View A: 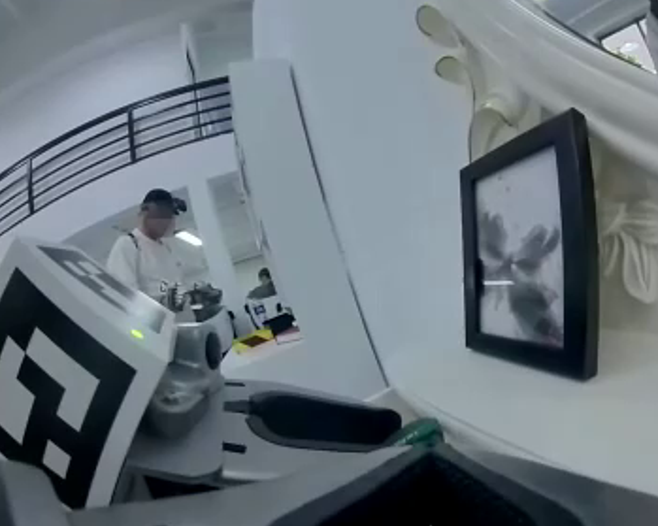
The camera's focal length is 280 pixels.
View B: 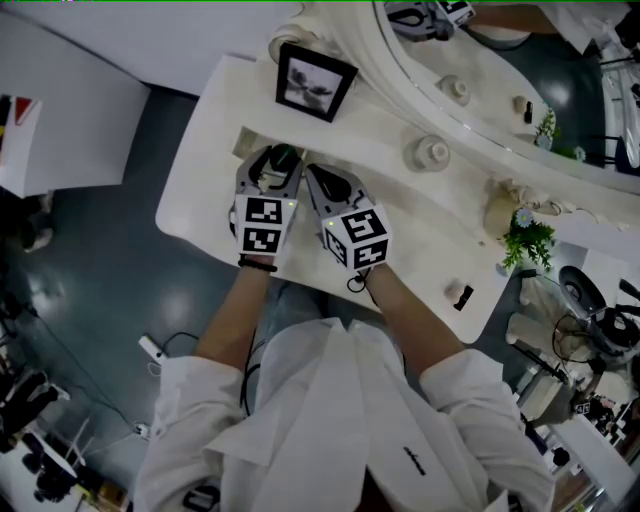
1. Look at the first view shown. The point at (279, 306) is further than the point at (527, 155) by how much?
1.907 m
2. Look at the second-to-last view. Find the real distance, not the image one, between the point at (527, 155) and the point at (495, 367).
0.148 m
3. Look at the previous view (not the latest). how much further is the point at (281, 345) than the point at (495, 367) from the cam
1.015 m
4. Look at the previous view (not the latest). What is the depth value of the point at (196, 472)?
0.077 m
